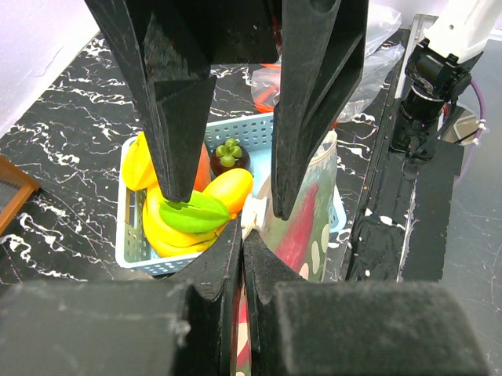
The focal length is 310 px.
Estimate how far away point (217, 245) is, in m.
0.111
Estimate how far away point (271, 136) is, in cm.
51.6
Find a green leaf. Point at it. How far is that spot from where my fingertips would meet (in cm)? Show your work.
Where the fingertips would meet: at (241, 229), depth ≈ 14.9 cm
Green leaf: at (202, 215), depth ≈ 38.7 cm
Forward = object depth - fingertip depth = 38.7 - 14.9 = 23.8 cm
Right of the fingertips ≈ -5.2 cm
Down from the fingertips ≈ 1.2 cm
Total distance = √(forward² + right² + down²) = √(23.8² + (-5.2)² + 1.2²) = 24.4 cm
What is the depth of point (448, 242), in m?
0.442
